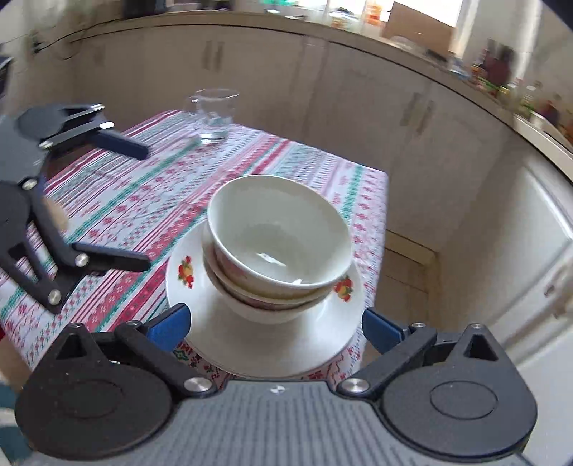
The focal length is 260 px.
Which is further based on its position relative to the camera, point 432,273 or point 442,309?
point 432,273

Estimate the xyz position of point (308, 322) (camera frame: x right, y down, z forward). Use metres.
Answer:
(0.029, 0.071, 0.239)

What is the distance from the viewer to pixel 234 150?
1.568 ft

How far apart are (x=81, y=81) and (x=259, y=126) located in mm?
1364

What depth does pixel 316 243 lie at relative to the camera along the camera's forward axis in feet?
0.721

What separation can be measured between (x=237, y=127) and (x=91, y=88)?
1461 mm

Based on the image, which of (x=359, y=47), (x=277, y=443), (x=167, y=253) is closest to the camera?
(x=277, y=443)

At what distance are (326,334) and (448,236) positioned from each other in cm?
108.8

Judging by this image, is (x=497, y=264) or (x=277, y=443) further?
(x=497, y=264)

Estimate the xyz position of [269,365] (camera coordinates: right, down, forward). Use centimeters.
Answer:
(-0.6, 9.3, 19.4)

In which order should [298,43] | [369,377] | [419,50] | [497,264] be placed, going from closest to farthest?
[369,377] → [497,264] → [298,43] → [419,50]

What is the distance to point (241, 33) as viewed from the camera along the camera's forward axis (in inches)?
30.93

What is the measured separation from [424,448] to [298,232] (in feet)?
0.661

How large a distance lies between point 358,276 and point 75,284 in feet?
0.768

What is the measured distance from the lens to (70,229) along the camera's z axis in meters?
0.288

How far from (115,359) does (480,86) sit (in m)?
1.442

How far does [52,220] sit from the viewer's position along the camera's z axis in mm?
110

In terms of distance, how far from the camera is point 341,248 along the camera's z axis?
20.1 centimetres

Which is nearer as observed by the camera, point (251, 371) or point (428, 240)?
point (251, 371)

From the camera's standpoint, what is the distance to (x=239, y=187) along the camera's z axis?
0.208 metres

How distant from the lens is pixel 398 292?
1.039m

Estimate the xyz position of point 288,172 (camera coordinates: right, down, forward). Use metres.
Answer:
(0.019, -0.129, 0.454)

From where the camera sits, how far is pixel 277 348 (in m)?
0.218
